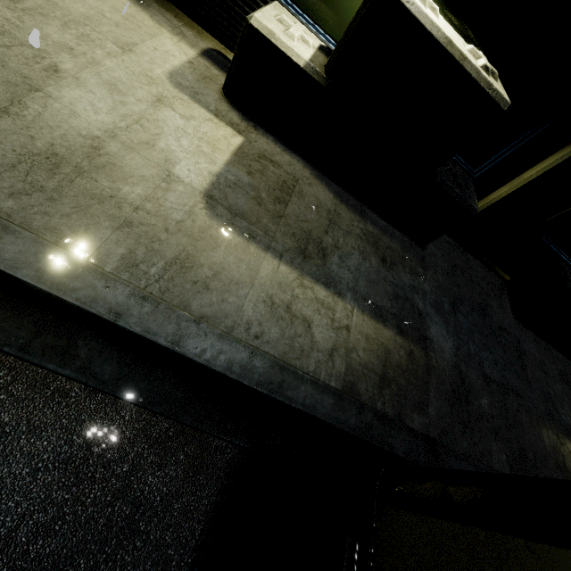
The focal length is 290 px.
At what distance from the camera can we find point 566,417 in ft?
16.2

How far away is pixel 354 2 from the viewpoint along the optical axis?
3.80m

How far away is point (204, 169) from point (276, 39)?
1.74 metres

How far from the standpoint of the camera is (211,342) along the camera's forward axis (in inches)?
93.0

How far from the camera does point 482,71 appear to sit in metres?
3.06

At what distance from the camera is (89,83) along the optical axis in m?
2.89

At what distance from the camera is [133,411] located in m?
2.14

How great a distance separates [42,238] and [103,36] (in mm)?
2786

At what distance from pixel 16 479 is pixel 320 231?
3.45 metres

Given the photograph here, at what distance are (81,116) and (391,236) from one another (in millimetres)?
4146

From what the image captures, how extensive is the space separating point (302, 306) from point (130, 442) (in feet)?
6.14

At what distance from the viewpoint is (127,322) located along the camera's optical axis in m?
2.11

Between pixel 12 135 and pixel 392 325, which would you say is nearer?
pixel 12 135

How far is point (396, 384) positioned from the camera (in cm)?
325

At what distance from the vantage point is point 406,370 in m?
3.43

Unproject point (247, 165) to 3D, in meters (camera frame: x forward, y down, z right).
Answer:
(3.56, -1.50, -0.47)

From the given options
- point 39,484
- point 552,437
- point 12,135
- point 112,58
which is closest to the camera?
point 39,484

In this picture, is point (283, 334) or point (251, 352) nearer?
point (251, 352)

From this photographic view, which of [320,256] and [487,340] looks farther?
[487,340]

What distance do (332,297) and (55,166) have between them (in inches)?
113

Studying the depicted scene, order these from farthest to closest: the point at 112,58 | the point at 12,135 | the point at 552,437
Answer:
the point at 552,437, the point at 112,58, the point at 12,135

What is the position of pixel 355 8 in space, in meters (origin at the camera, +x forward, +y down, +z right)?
(3.85, -3.74, 0.94)

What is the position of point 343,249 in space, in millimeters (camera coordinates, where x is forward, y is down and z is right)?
(3816, -483, 781)
